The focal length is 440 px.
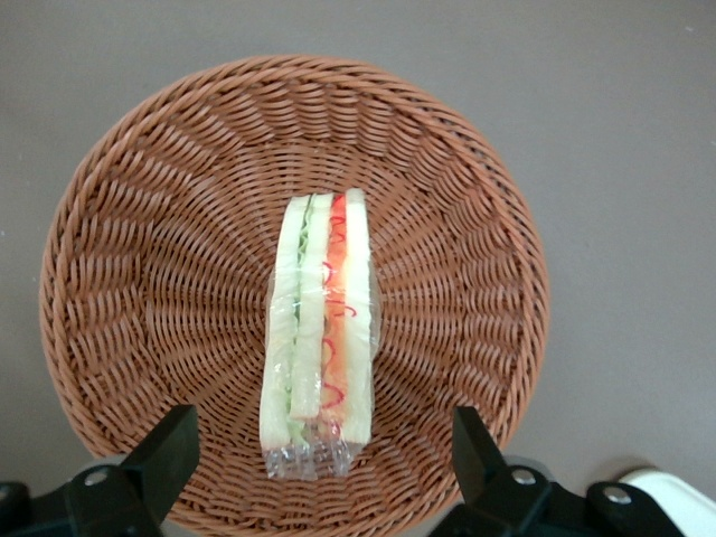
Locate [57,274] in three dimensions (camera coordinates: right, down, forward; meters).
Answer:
(-0.171, 0.000, 0.243)

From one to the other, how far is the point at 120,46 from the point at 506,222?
0.889ft

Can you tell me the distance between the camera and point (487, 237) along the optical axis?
263 millimetres

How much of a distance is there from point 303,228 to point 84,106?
18.1 centimetres

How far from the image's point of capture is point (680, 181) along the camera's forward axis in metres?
0.304

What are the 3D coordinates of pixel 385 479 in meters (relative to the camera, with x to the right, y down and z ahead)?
(0.016, 0.134, 0.282)

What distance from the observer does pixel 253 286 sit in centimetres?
28.9

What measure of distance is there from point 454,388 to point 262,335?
0.440ft

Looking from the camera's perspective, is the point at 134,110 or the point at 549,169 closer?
the point at 134,110

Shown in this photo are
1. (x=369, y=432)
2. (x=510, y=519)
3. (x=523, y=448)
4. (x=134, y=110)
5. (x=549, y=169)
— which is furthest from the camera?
(x=523, y=448)

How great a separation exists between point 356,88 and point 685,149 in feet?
0.783

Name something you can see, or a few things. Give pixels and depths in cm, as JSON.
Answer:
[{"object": "sandwich", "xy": [321, 336], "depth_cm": 20.1}, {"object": "basket", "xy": [147, 224], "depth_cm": 28.1}]

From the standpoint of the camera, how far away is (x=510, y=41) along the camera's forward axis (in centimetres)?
29.1

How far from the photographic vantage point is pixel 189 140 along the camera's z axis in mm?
259

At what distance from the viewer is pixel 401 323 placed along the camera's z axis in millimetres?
287

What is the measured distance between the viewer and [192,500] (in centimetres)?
26.7

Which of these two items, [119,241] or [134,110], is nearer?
[134,110]

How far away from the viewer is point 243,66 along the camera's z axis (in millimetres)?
233
